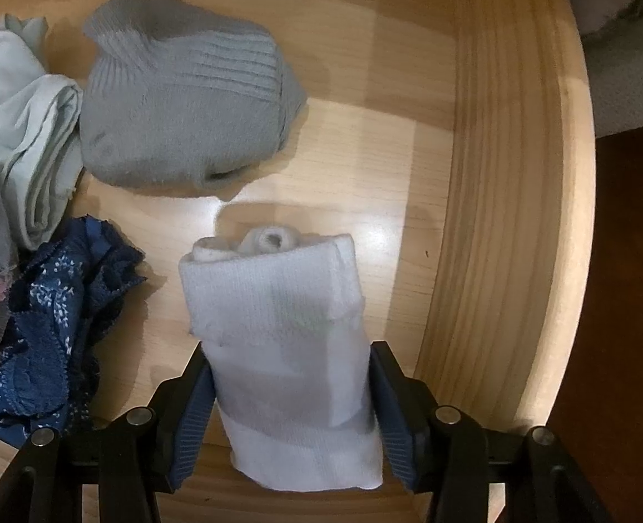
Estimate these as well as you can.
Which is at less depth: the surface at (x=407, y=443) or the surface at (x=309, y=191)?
The surface at (x=407, y=443).
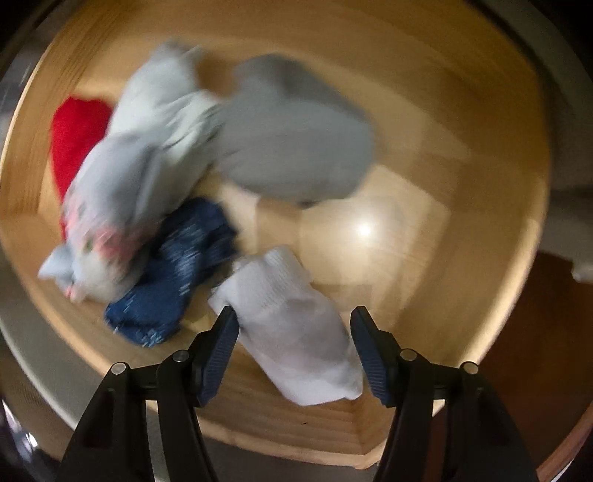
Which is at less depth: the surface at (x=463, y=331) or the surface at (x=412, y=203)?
The surface at (x=463, y=331).
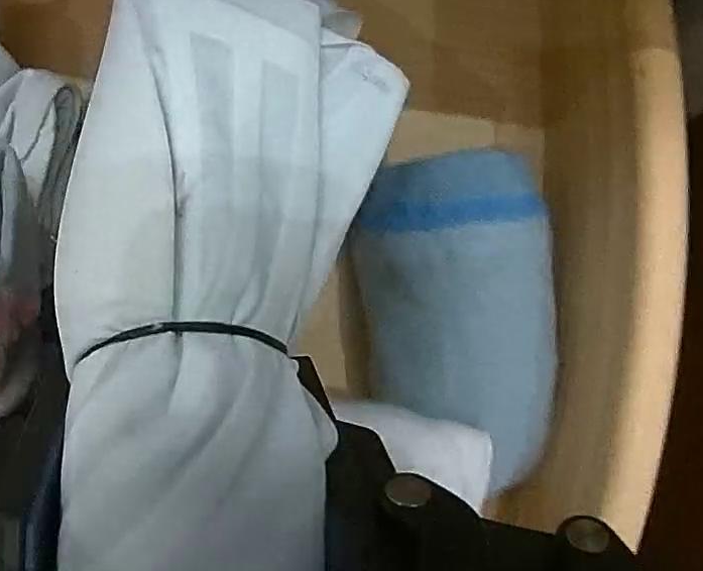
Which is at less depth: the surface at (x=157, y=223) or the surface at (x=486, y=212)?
The surface at (x=157, y=223).
